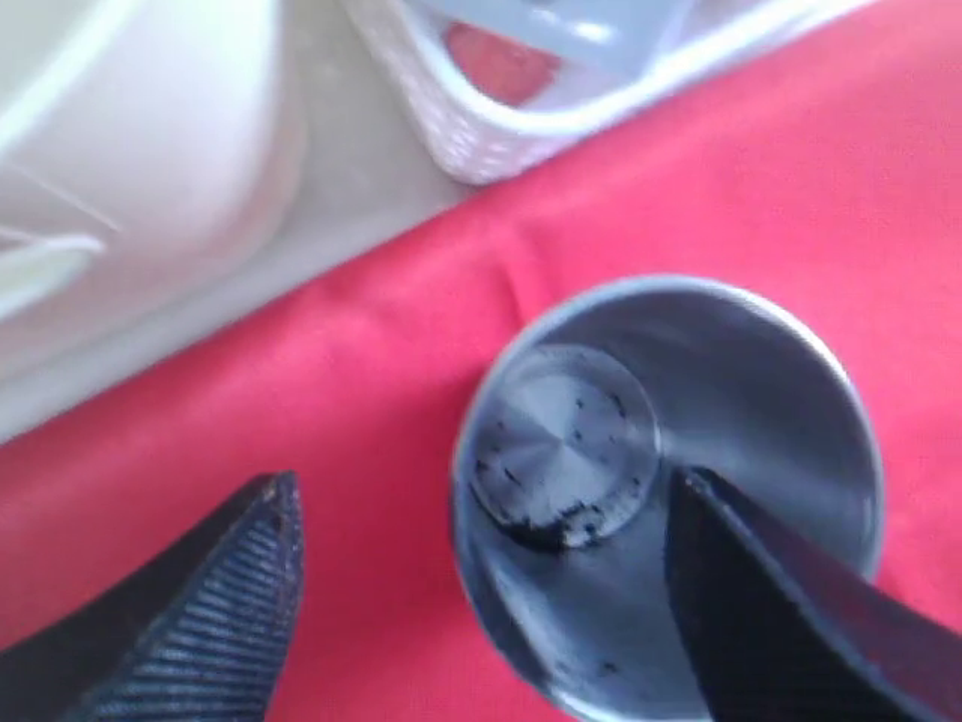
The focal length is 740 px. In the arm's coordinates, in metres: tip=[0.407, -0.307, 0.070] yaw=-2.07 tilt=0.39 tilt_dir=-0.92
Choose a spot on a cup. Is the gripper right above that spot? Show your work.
Cup: at (656, 375)
Where the gripper would land: (435, 445)
Gap right in the picture ≈ 0.053 m
Gap up in the picture ≈ 0.020 m
Picture right, in the arm's axes = (cos(yaw), sin(yaw)) = (cos(-2.07), sin(-2.07)) = (-0.479, -0.878)
Picture up, in the arm's axes = (-sin(yaw), cos(yaw)) = (0.878, -0.479)
Move = gap right × picture right + gap up × picture up = 0.053 × (-0.479, -0.878) + 0.020 × (0.878, -0.479) = (-0.008, -0.056) m
Target = tip + move = (0.407, -0.307) + (-0.008, -0.056) = (0.399, -0.363) m
Length of the move = √((-0.008)² + (-0.056)²) = 0.057 m
Lined up (within 0.02 m)? 0.057 ≥ 0.02, so no
